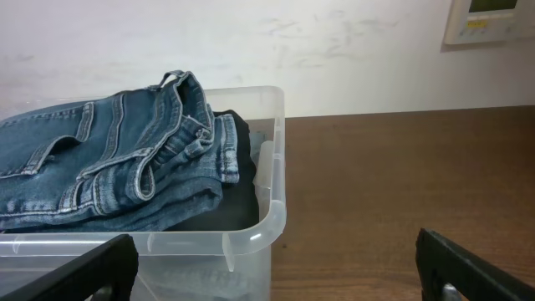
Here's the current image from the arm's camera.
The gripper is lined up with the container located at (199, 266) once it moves 0.042 metres left and 0.067 metres down.
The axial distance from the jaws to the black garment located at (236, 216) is 0.097 metres.
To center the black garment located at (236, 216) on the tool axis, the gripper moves 0.022 metres left and 0.062 metres down.
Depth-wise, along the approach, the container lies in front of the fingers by 0.052 metres.
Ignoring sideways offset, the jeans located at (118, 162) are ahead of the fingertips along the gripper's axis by 0.117 metres.
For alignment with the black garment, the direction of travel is left.
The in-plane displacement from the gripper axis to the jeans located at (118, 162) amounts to 0.117 metres left and 0.027 metres down.
